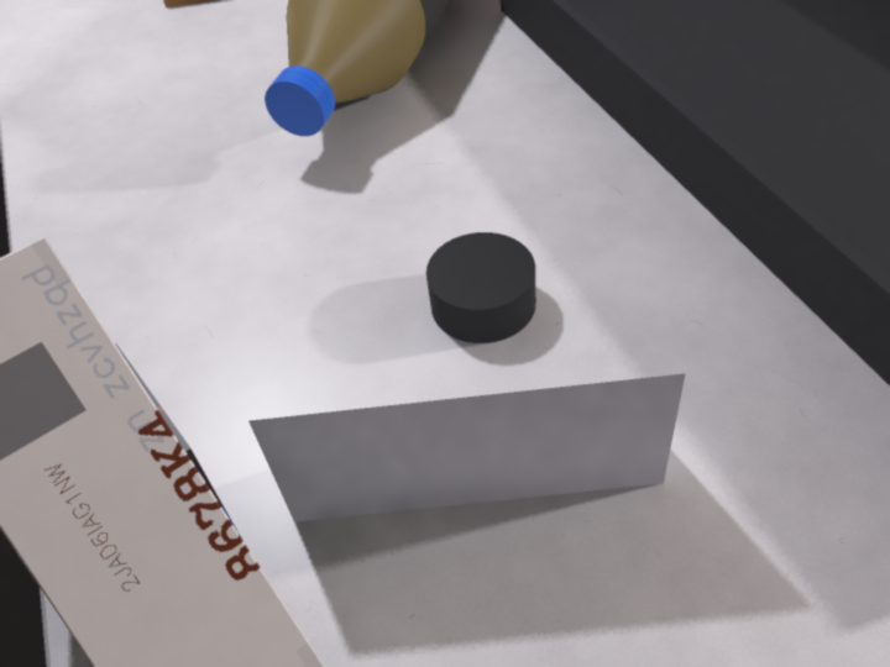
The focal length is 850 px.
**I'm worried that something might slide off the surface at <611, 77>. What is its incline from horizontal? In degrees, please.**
90

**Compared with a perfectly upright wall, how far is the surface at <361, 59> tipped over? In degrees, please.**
13

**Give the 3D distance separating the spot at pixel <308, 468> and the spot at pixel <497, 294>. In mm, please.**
104

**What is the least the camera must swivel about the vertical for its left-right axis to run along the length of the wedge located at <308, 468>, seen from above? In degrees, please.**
4

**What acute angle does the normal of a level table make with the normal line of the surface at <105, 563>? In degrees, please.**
40

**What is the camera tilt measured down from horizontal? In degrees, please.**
49

